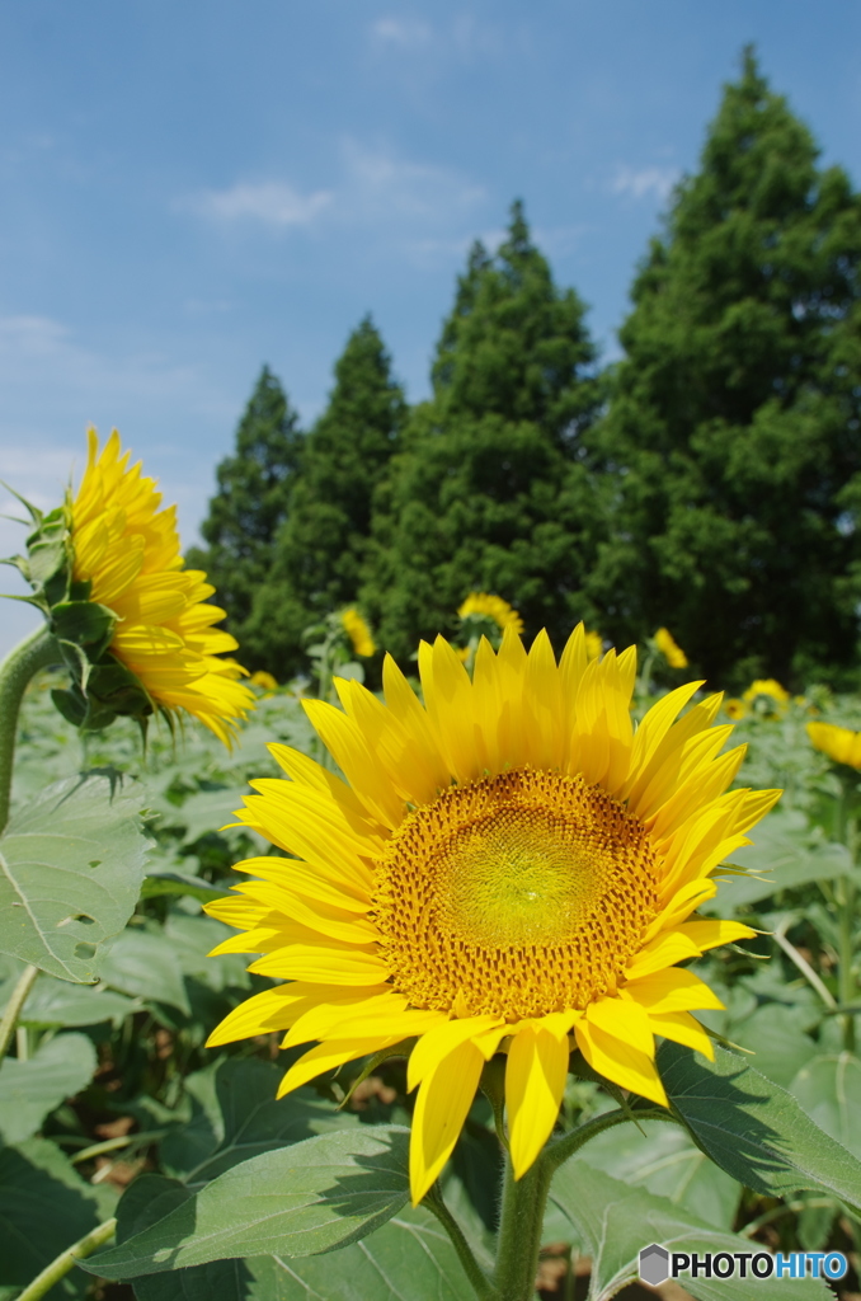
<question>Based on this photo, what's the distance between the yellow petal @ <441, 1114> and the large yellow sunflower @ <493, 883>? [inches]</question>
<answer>Roughly 4.0 inches.</answer>
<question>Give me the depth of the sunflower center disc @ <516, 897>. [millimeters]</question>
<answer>Roughly 405 millimeters.</answer>
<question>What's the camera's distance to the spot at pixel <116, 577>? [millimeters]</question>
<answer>Roughly 546 millimeters.</answer>
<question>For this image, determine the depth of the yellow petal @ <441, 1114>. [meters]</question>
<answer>Roughly 0.326 meters.</answer>
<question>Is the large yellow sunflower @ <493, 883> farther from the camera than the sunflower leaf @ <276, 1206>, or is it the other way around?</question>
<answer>The large yellow sunflower.</answer>
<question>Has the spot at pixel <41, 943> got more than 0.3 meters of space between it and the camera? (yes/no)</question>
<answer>Yes.</answer>
